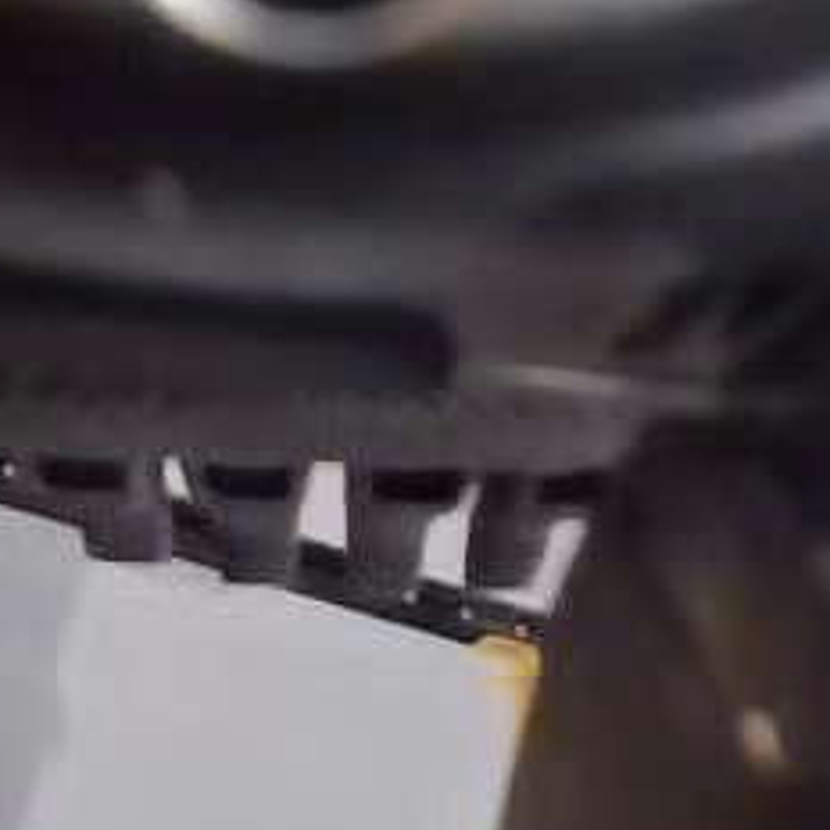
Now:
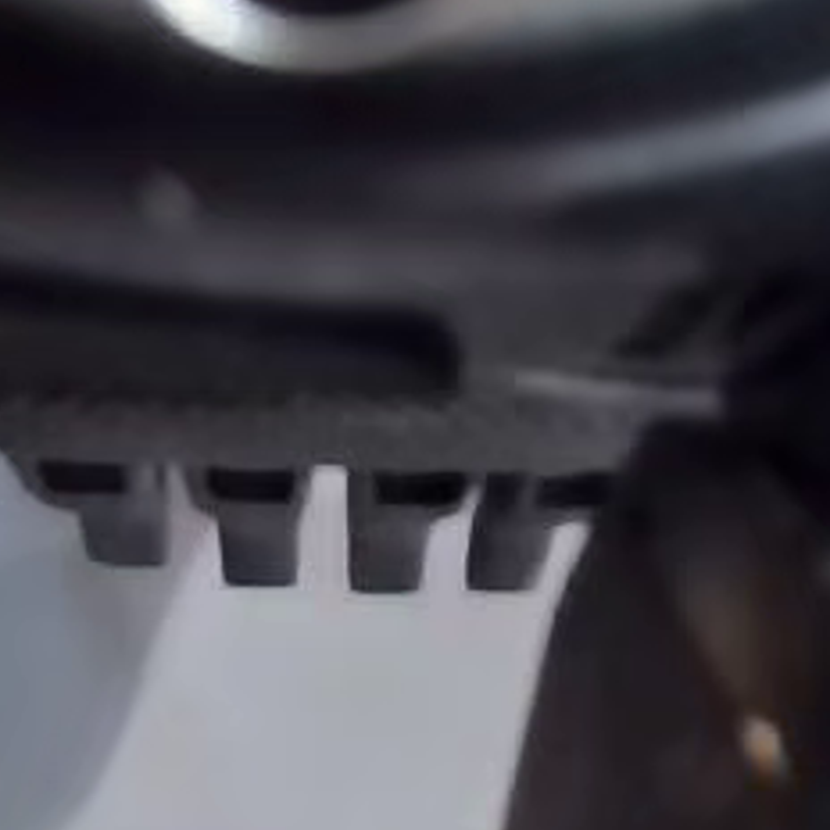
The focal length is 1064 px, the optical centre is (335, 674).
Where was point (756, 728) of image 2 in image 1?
on the gripper
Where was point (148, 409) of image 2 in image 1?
on the gripper
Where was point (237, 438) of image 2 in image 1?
on the gripper
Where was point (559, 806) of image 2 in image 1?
on the gripper
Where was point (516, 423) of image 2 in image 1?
on the gripper
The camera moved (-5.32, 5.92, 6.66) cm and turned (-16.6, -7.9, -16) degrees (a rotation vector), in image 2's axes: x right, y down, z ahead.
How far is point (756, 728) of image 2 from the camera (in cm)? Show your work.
In image 1: it moves with the camera, so can't triangulate
Depth ≈ 5.1 cm
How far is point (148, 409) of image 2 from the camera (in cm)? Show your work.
In image 1: it moves with the camera, so can't triangulate
Depth ≈ 6.8 cm
